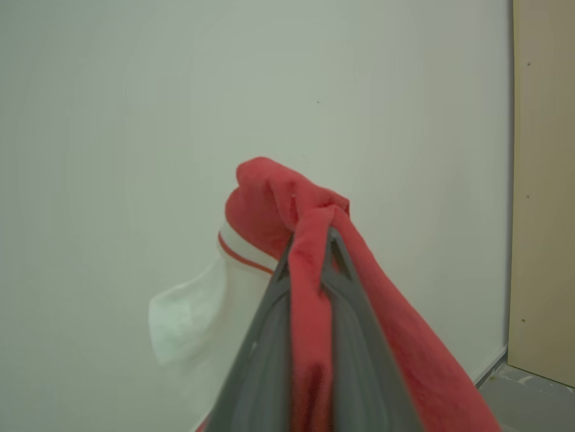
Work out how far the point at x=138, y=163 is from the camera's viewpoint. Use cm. Somewhere near 33.6 centimetres.
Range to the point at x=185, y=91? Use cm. Roughly 35.2 centimetres from the viewpoint.
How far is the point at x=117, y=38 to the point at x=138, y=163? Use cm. Estimated: 12.9 centimetres.
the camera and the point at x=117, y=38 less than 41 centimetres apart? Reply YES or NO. YES
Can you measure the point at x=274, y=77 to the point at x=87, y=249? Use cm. I'd say 31.1 centimetres.
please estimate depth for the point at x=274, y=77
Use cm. 40.6 centimetres, roughly.
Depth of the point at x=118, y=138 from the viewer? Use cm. Around 32.3 centimetres.
